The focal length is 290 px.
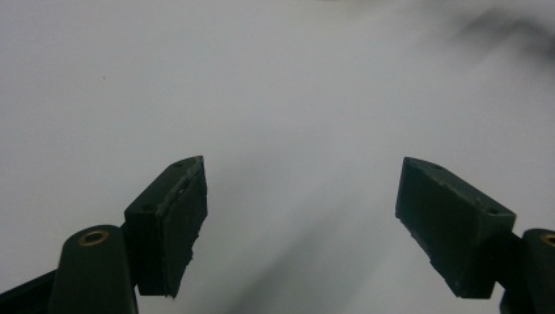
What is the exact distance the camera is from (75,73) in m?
0.214

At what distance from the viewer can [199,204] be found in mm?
93

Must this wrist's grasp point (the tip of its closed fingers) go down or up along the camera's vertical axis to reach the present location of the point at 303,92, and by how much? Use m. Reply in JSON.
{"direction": "up", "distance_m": 0.060}

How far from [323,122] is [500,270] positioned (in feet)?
0.516

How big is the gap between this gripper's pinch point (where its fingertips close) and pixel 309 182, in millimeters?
73

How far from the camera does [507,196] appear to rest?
0.646 ft

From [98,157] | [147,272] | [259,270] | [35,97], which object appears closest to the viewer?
[147,272]

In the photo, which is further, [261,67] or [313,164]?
[261,67]

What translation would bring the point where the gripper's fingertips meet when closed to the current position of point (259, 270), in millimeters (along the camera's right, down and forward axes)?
(-19, 53, 38)

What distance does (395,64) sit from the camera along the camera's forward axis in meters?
0.267

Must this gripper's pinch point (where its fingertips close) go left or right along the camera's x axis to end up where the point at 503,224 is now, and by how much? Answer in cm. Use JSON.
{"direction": "right", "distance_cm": 4.3}

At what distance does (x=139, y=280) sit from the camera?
7.0cm

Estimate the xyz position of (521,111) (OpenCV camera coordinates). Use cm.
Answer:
(21.6, -4.0, 25.0)

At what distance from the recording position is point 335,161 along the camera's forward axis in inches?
7.74

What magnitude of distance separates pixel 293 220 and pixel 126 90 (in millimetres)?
155

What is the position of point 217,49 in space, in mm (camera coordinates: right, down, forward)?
(-53, -95, 249)

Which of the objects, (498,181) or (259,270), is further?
(498,181)

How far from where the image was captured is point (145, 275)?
6.9cm

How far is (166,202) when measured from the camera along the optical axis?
0.071 metres

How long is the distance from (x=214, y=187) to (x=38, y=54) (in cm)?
18.5

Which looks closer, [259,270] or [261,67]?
[259,270]

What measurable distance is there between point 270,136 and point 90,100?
5.15 inches

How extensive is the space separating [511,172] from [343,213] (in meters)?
0.140

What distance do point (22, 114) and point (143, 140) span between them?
0.083 meters

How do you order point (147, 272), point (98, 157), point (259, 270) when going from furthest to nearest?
point (98, 157) > point (259, 270) > point (147, 272)

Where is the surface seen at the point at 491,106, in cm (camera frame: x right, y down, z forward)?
(18.9, -4.5, 25.0)

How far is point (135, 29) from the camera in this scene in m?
0.252
